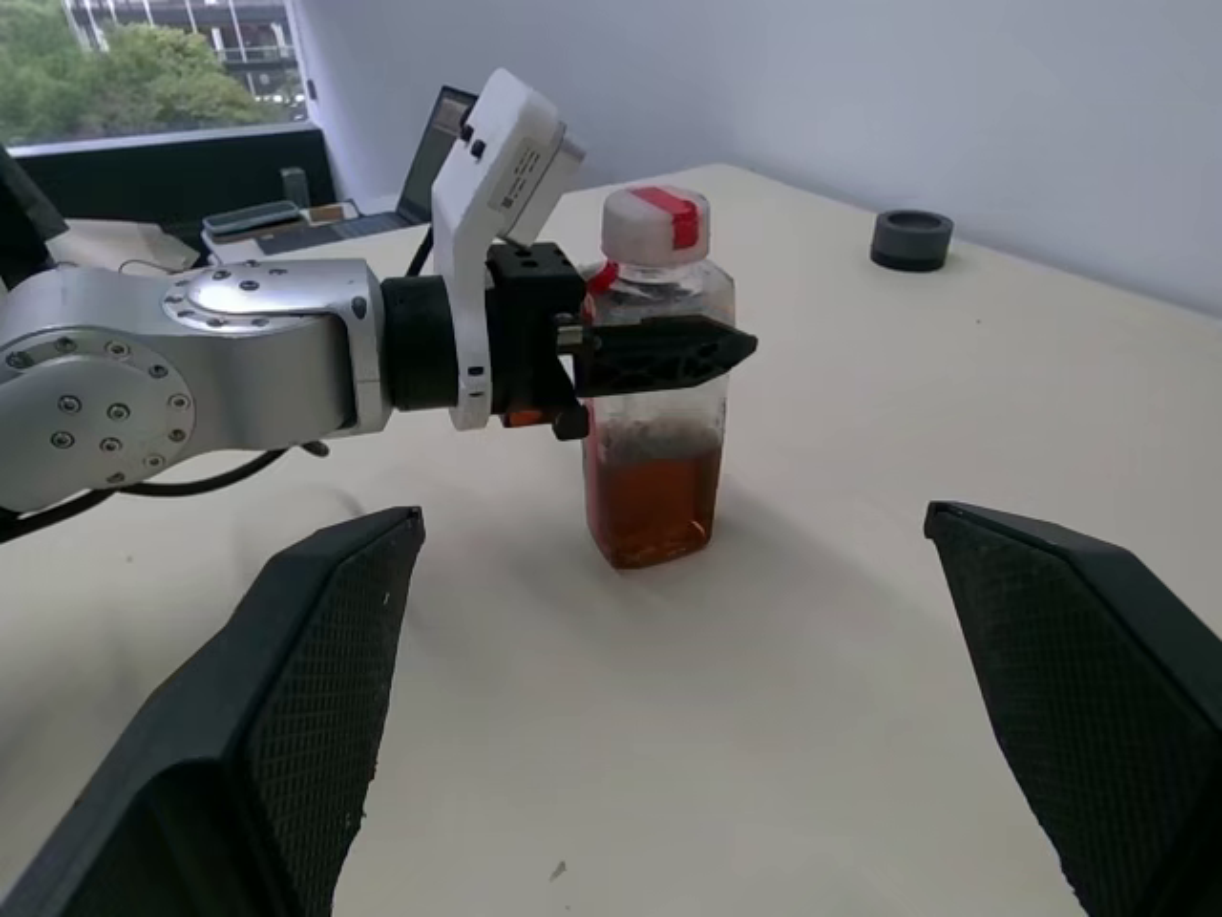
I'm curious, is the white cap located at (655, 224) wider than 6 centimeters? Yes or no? No
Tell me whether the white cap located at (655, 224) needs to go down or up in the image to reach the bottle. Down
